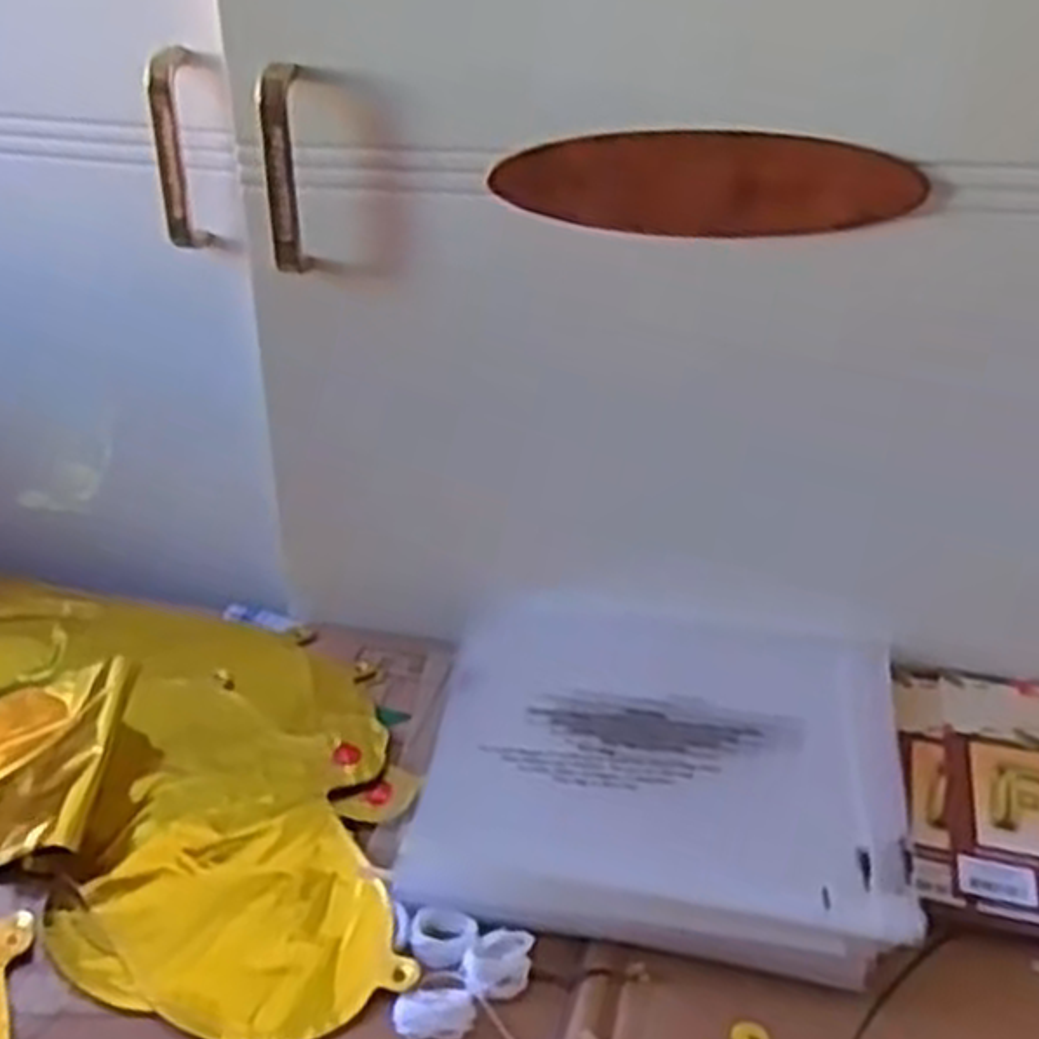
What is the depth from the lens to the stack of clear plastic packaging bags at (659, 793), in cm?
64.3
